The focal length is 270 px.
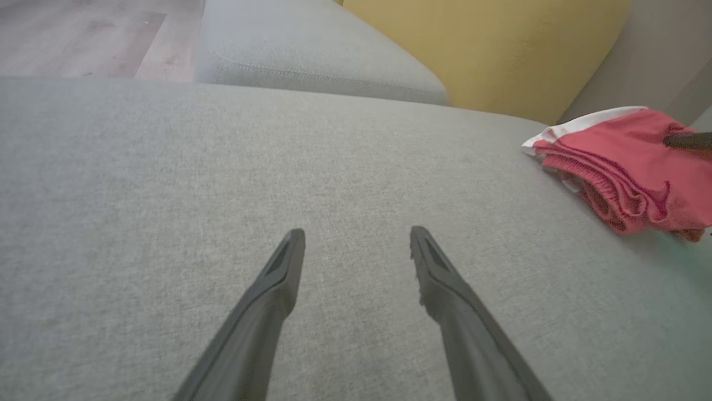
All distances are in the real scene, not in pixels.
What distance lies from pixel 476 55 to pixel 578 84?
10.88 inches

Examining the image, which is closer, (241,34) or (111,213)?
(111,213)

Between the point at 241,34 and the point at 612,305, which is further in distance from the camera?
the point at 241,34

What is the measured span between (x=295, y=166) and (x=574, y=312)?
210mm

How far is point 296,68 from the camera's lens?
1.621ft

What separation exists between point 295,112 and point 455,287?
240mm

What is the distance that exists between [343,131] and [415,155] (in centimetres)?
7.0

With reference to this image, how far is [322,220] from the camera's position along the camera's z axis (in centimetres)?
16.5

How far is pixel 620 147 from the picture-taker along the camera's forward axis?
0.882ft

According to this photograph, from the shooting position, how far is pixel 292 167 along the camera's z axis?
19.5 cm

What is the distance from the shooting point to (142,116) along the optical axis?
7.95 inches

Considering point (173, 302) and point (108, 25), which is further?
point (108, 25)

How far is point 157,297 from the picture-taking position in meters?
0.113

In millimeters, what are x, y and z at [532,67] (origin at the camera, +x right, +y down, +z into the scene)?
(384, -317, 578)

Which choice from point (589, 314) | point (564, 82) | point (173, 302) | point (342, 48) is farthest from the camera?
point (564, 82)

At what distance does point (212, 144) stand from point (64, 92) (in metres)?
0.146

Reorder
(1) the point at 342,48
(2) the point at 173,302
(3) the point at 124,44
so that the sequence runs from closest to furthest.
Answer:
1. (2) the point at 173,302
2. (1) the point at 342,48
3. (3) the point at 124,44

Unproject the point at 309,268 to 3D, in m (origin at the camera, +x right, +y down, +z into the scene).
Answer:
(-0.024, 0.029, 0.141)

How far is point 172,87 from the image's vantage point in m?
0.253

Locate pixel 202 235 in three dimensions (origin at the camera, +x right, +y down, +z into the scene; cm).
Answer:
(-7.9, 1.2, 13.9)

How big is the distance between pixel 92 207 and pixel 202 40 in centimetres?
55.7

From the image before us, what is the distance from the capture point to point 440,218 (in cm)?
19.4

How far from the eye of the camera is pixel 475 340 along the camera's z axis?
0.203 ft
